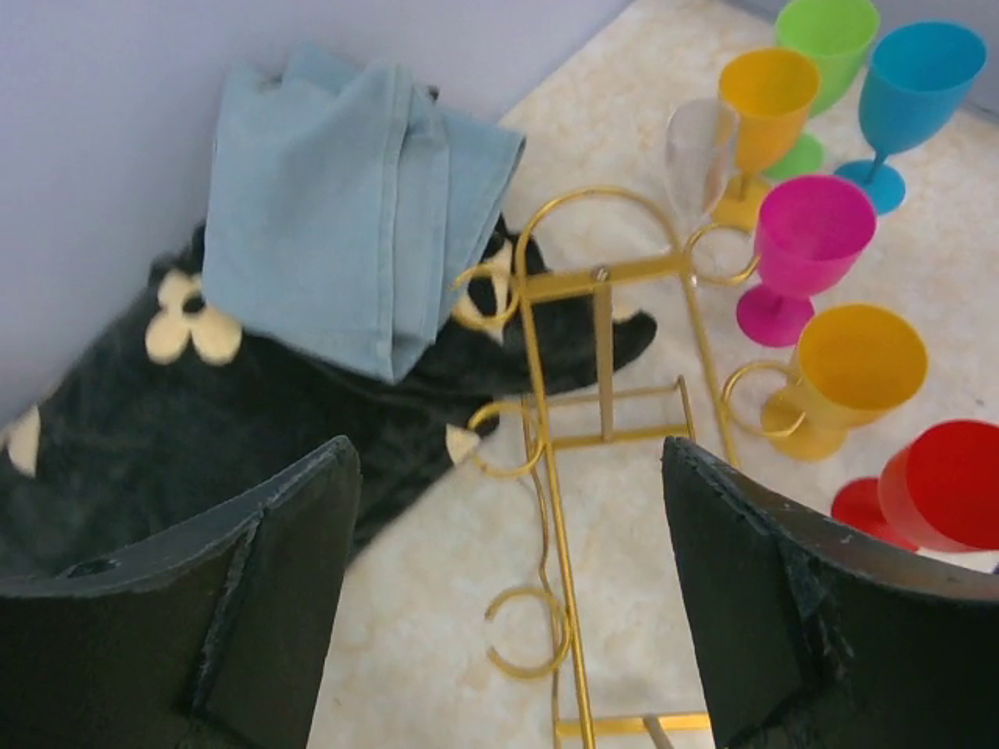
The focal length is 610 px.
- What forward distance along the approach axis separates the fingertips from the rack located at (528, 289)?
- That'd be 14.1 cm.
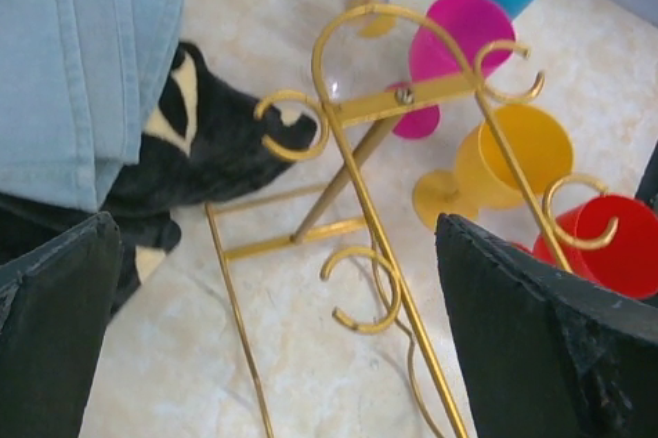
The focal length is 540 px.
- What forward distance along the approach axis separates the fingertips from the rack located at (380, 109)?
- That'd be 9.8 cm.
